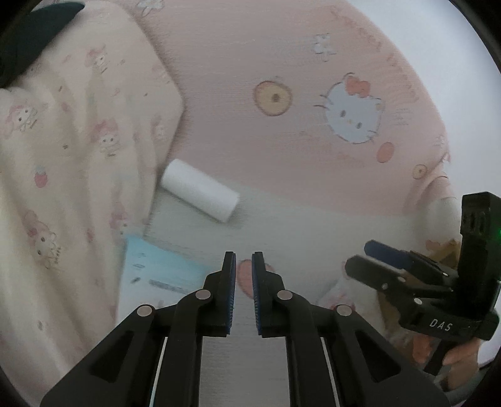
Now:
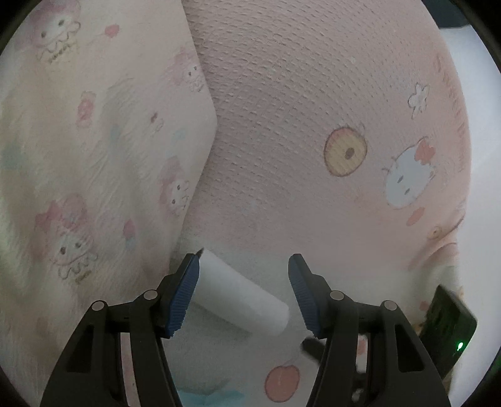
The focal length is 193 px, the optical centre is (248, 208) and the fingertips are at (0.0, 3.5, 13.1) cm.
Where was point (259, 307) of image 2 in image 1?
[212, 193]
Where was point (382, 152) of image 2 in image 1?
[308, 92]
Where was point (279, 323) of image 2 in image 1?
[229, 207]
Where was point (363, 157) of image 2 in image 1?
[289, 99]
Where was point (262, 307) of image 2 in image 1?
[215, 193]
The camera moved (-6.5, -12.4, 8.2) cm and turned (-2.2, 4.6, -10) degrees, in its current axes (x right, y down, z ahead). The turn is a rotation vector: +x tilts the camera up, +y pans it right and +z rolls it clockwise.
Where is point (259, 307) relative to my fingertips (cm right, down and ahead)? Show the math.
Match in image 1: (212, 193)
Lens distortion: too large to triangulate
Estimated depth ≈ 14.8 cm
Right of the camera ≈ 0.9 cm
Down from the camera ≈ 8.5 cm
From the fingertips = (right, down, depth) - fingertips = (0.9, 8.5, 14.8) - (0.0, 3.5, 13.1) = (0.9, 5.0, 1.7) cm
Is that point where the fingertips would close? no
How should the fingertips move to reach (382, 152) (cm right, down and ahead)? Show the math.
Match in image 1: (308, 92)
Lens distortion: too large to triangulate
Estimated depth ≈ 21.0 cm
Right of the camera ≈ 18.6 cm
Down from the camera ≈ -7.7 cm
From the fingertips = (right, down, depth) - fingertips = (18.6, -7.7, 21.0) - (0.0, 3.5, 13.1) = (18.6, -11.2, 7.9) cm
Is that point where the fingertips would close? no
